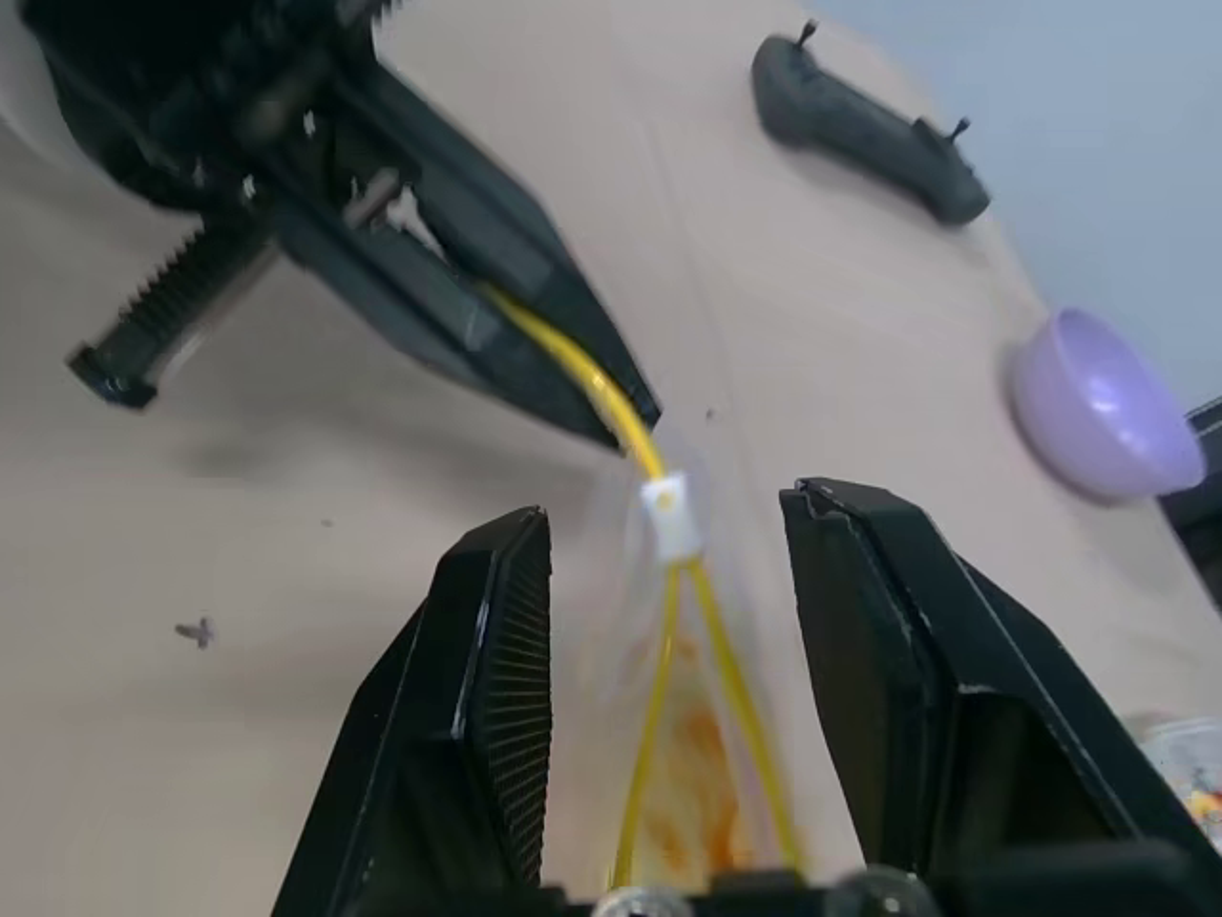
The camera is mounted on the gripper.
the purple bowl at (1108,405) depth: 483 mm.
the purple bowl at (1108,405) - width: 118 mm.
